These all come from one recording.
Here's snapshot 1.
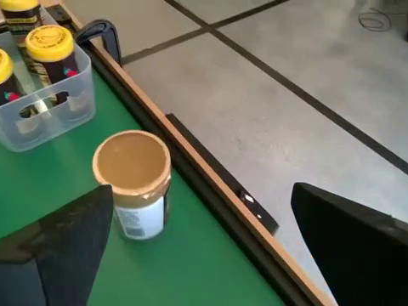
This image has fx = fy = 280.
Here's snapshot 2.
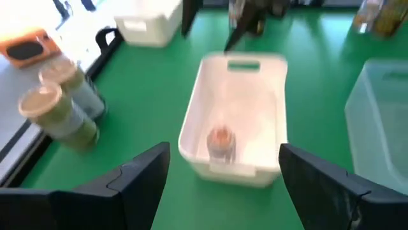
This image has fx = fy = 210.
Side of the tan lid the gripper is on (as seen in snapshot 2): right
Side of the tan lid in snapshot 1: left.
